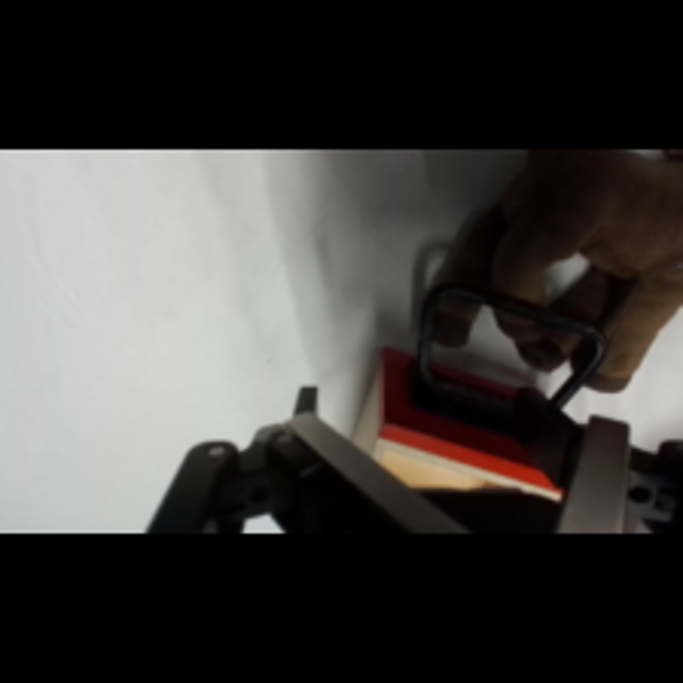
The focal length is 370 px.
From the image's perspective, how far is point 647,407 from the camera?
10.03 inches

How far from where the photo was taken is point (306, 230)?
0.751 ft

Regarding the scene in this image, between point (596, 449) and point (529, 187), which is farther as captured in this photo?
point (529, 187)

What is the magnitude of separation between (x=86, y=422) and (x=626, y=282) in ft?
1.276

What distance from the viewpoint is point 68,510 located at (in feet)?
1.154

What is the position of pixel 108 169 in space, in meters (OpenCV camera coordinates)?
(-0.144, -0.109, 0.226)

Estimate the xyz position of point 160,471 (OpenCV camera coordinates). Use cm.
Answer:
(-15.9, 10.9, 32.1)

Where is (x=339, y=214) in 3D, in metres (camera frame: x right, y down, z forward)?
(-0.002, -0.080, 0.224)

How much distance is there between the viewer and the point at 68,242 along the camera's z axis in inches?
9.70

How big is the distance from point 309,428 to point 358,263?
0.499 ft

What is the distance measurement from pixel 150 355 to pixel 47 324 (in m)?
0.079

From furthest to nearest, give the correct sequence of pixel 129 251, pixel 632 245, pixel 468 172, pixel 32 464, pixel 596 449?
pixel 32 464 > pixel 129 251 > pixel 468 172 > pixel 632 245 > pixel 596 449

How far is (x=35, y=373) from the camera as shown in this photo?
292mm

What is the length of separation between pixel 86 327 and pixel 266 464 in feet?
0.787

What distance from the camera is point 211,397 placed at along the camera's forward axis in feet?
0.938

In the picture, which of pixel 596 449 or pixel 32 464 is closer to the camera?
pixel 596 449

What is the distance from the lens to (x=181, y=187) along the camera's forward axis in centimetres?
22.6

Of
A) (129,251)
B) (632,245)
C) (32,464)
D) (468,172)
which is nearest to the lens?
(632,245)

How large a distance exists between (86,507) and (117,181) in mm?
299

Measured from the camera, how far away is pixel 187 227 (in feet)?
0.772

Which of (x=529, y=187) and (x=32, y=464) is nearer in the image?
(x=529, y=187)

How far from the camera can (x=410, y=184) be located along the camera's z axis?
8.39 inches

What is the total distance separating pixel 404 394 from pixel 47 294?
260 millimetres
